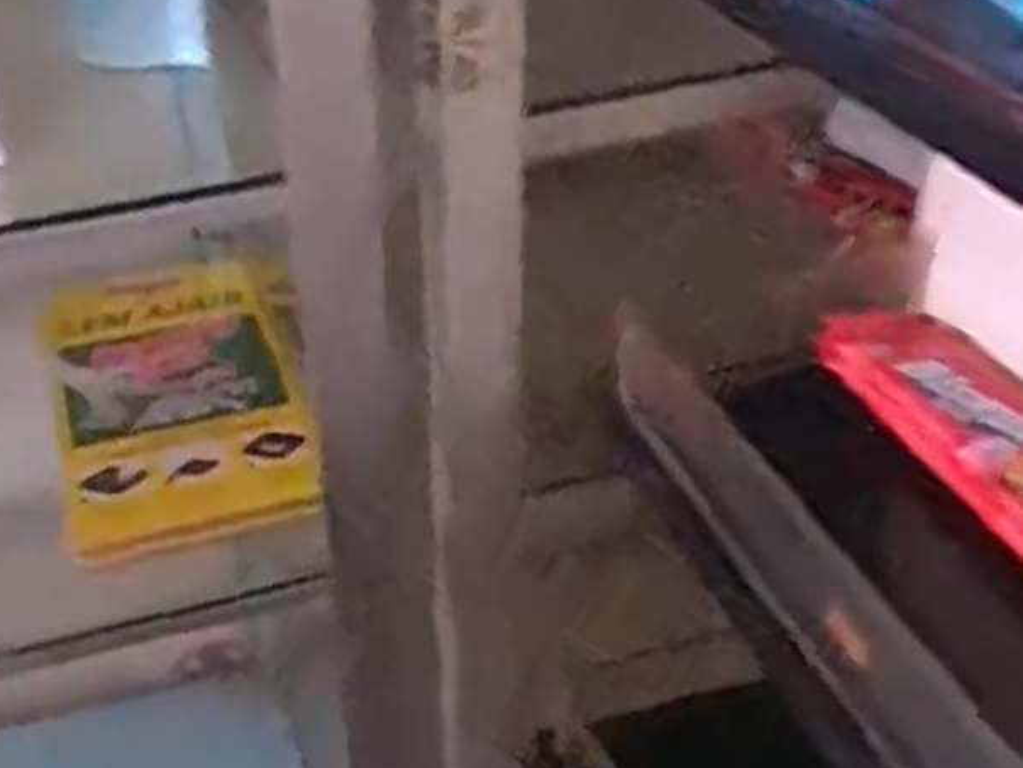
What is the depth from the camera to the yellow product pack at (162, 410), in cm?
78.3
